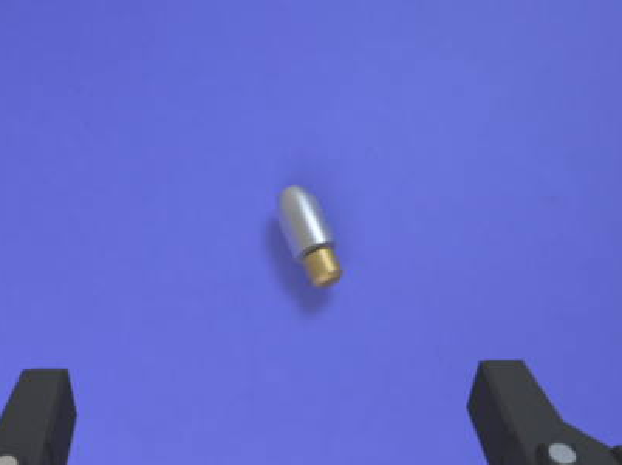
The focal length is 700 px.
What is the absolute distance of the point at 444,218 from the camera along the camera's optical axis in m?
0.308

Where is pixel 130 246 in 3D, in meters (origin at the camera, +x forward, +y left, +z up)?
(0.290, 0.076, -0.006)

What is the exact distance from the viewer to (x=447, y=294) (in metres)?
0.293

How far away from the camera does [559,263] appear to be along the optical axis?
303 mm

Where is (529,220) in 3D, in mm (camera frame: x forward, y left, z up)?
(311, -93, 5)

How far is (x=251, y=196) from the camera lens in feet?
1.000

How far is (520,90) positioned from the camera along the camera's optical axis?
0.341m

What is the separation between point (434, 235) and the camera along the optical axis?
0.998 feet

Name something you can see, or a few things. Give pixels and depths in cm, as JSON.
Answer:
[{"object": "plug", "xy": [308, 235], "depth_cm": 27.9}]

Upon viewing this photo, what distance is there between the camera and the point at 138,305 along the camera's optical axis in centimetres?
27.9

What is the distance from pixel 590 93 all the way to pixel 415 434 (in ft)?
0.600

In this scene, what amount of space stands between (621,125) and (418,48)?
98mm

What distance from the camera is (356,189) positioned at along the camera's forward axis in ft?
1.020

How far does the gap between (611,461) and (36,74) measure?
290 mm
